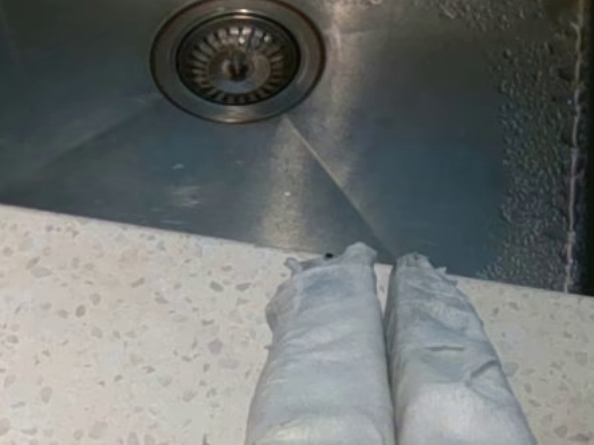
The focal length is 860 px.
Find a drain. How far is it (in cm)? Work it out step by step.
Position in the image: (238, 51)
Edge pixels: (152, 58), (321, 58)
Size in the image = 321 − 152 = 169 px
Actual size ≈ 10.9 cm
Depth = focal length × actual size ÷ size in the image = 860 × 10.9 ÷ 169 = 55.5 cm
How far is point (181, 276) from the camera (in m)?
0.233
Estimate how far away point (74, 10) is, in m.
0.576
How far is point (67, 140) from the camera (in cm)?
52.7
